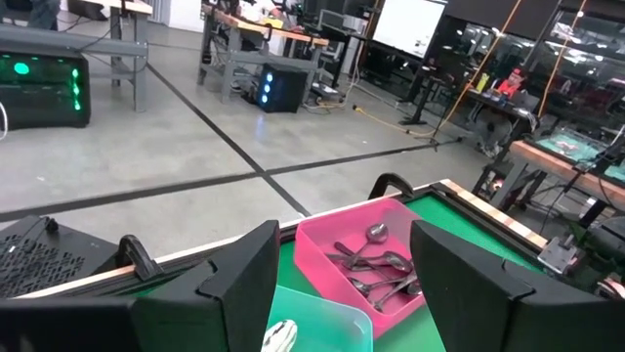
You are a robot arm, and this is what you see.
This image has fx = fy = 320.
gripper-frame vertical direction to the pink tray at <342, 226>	down
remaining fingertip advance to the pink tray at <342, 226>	39.2 centimetres
